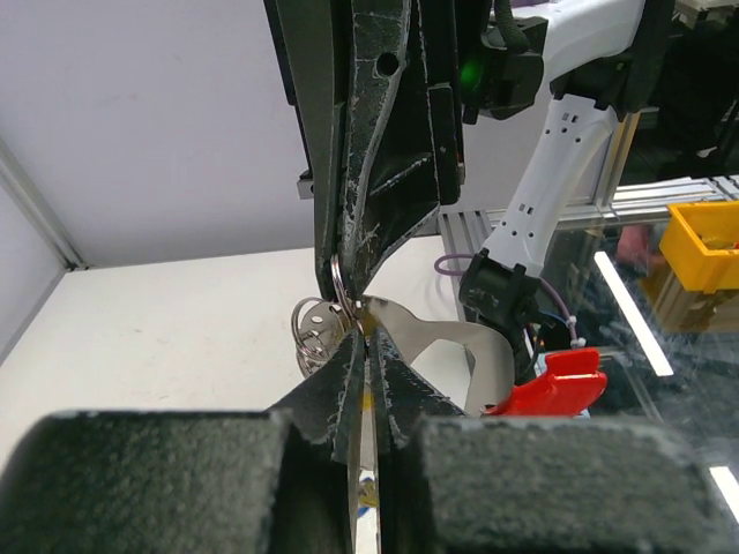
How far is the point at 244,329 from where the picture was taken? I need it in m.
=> 0.687
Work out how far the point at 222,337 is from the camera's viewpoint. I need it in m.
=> 0.678
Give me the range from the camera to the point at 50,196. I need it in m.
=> 0.797
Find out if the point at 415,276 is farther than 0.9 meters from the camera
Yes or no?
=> no
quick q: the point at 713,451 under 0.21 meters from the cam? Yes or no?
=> no
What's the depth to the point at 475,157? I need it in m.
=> 0.768
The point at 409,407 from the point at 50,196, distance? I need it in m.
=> 0.935
